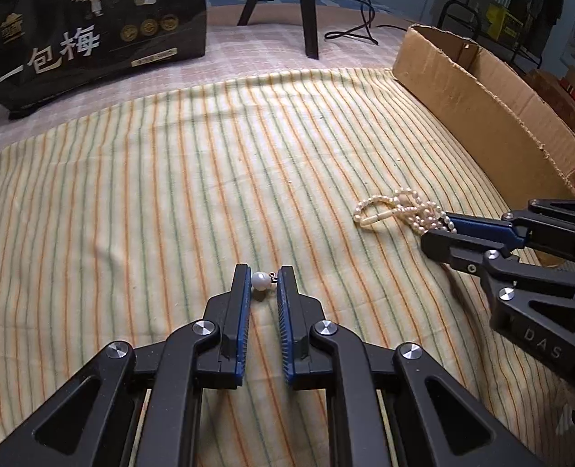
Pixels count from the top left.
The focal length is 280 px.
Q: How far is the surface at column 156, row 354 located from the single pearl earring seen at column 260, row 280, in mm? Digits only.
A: 61
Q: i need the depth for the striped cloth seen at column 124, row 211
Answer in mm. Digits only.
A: 134
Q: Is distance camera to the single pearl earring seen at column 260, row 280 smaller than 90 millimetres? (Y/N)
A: N.
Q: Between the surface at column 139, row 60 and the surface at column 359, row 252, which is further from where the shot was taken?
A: surface at column 139, row 60
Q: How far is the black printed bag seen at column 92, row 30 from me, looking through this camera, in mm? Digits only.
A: 151
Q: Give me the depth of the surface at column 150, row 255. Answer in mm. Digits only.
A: 126
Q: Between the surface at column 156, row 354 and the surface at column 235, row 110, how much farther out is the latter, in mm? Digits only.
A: 112
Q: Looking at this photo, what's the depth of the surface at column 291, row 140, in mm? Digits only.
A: 177
